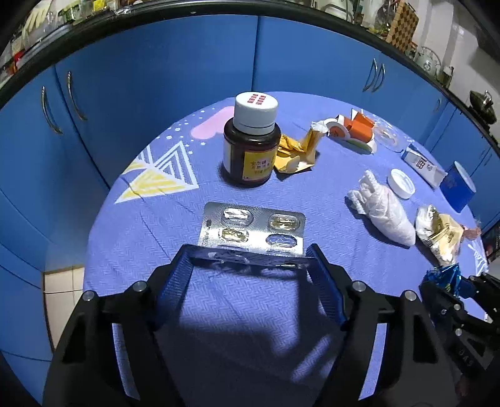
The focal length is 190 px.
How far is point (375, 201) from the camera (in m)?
0.136
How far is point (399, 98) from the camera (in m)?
0.495
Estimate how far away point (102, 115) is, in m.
0.256
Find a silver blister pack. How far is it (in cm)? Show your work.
Pixel: (254, 229)
Endpoints: (202, 223), (303, 235)
Span in the image = √((303 - 202)² + (235 - 223)²) = 102 px
Physical span ≈ 7.3 cm
Depth = focal length × physical span / span in the image = 190 × 7.3 / 102 = 13.6 cm
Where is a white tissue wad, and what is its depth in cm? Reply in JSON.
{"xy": [375, 201], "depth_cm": 13.6}
